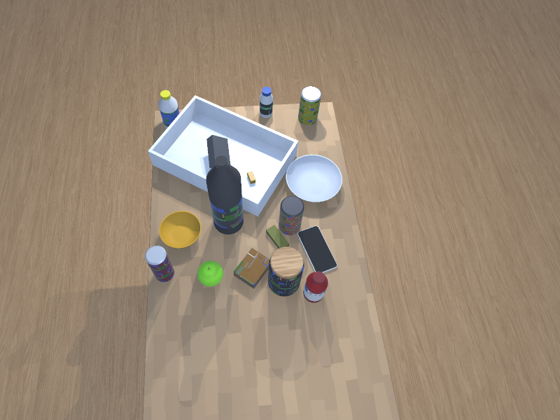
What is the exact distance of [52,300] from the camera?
207.5 cm

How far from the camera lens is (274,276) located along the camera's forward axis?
1.114 m

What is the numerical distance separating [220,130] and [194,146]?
0.104 metres

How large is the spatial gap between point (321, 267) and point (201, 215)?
38.7cm

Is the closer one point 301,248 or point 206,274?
point 206,274

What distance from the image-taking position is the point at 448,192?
2.465 metres

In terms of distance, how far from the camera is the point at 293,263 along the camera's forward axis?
1.111 m

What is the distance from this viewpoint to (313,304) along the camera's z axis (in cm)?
121.5

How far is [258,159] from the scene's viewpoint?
1.436 m

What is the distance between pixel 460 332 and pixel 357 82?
1622 millimetres

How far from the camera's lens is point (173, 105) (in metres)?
1.398

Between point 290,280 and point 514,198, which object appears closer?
point 290,280

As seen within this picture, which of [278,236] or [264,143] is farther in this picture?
[264,143]

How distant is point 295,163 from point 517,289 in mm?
1492

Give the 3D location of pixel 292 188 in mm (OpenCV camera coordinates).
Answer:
(40, -66, 1367)

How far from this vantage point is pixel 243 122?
56.50 inches

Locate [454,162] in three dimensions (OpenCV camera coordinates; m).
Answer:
(1.009, -0.277, 2.569)
